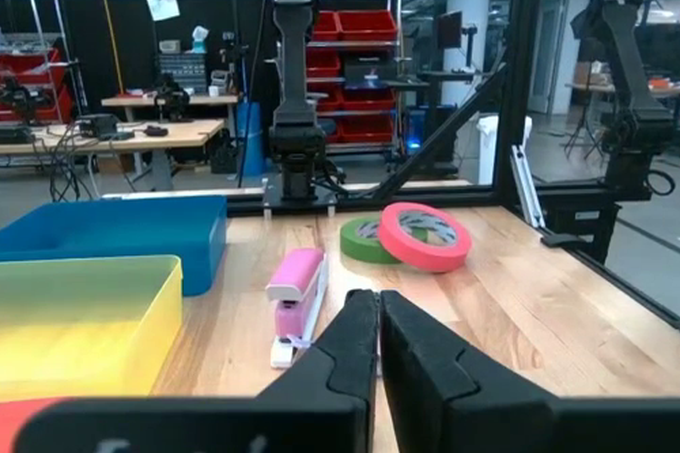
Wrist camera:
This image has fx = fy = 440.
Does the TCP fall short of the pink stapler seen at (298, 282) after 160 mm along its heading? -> yep
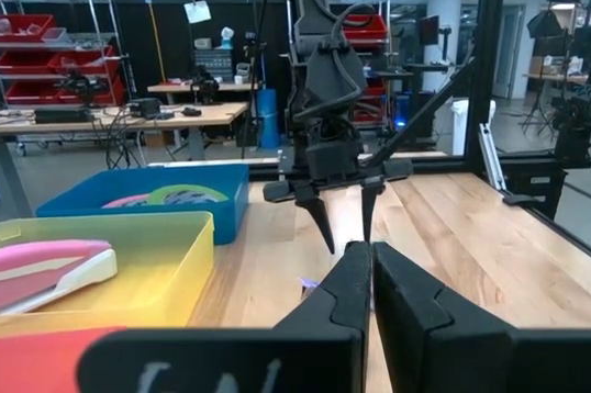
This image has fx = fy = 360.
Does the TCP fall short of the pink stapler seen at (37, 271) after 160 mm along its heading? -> yep
